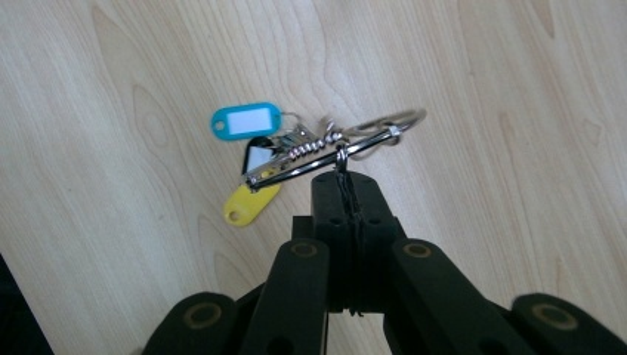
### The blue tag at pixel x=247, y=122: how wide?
0.021m

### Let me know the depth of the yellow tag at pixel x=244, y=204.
0.215m

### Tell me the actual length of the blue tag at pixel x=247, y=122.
0.047m

